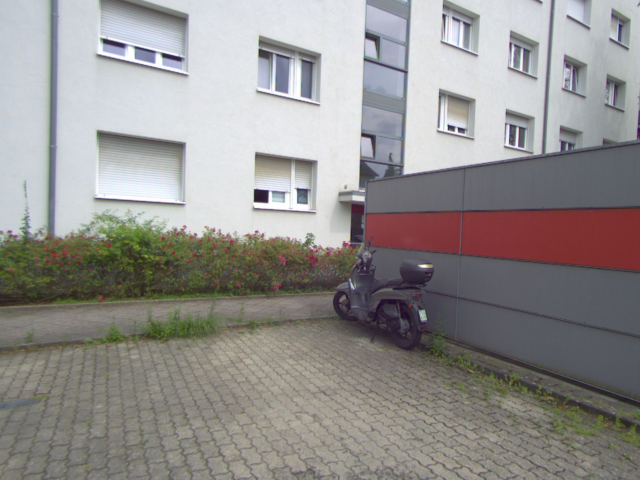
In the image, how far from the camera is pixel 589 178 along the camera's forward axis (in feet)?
12.2

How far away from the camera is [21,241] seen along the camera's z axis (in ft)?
22.0

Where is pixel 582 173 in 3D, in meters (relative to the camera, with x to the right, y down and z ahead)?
(2.56, -0.63, 3.79)

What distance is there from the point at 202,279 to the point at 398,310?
4335 millimetres

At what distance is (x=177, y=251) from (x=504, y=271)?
5.84 m

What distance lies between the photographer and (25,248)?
6.78m

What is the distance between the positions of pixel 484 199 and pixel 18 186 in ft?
27.6

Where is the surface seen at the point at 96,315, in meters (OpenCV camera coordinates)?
(-3.44, 1.12, 6.36)

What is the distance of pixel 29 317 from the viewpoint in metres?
6.20

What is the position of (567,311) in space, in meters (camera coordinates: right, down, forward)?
(2.48, 0.69, 3.89)

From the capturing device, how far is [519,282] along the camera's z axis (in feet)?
14.3

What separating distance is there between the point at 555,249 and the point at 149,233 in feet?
21.6

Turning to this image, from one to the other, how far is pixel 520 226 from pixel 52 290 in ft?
25.0

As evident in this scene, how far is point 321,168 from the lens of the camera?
36.1ft

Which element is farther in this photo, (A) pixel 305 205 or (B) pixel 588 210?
(A) pixel 305 205

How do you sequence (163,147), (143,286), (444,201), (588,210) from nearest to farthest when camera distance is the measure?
1. (588,210)
2. (444,201)
3. (143,286)
4. (163,147)

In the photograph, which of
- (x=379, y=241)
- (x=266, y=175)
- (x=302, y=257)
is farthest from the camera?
(x=266, y=175)

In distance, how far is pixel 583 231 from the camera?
3.75 metres

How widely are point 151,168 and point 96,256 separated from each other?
9.49 feet

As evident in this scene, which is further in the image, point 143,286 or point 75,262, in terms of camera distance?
point 143,286

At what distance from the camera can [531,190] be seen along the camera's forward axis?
167 inches

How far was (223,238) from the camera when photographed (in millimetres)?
8504

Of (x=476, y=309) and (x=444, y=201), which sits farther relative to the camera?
(x=444, y=201)
